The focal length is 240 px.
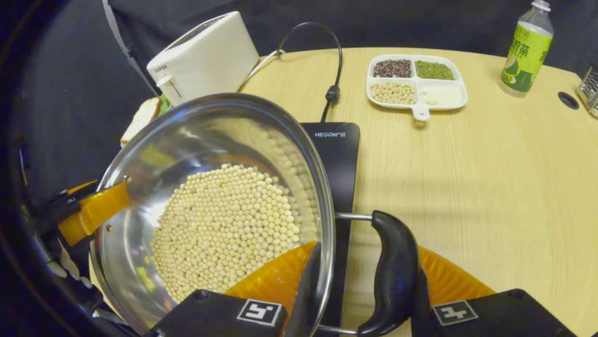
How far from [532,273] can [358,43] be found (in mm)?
619

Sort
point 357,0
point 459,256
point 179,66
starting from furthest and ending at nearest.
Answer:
1. point 357,0
2. point 179,66
3. point 459,256

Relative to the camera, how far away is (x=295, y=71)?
1.402 ft

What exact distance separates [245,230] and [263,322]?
0.149 m

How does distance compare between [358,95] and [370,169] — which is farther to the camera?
[358,95]

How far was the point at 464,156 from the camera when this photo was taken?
232 millimetres

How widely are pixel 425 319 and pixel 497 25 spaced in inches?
26.41

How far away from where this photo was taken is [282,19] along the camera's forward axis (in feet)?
1.536

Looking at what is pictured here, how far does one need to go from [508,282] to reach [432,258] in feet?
0.520

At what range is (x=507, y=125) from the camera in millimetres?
228

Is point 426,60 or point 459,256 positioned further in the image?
point 426,60

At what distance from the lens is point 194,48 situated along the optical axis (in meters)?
0.305

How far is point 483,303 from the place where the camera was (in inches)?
2.04

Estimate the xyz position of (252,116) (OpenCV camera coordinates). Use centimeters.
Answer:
(-4.2, -5.0, 19.5)

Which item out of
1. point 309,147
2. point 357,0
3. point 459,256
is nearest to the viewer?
point 309,147

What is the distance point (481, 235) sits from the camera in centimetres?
17.8

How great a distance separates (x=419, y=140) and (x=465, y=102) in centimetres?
10.3

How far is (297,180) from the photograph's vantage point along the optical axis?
0.611 feet

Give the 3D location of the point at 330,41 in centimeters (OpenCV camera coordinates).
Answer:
(6.0, -35.5, 49.1)

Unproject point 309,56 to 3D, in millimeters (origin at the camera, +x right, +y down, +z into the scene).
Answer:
(10, -276, 453)

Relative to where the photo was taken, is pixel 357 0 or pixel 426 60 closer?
pixel 426 60

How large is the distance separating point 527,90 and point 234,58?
1.819 feet

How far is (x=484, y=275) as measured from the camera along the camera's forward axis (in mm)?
154
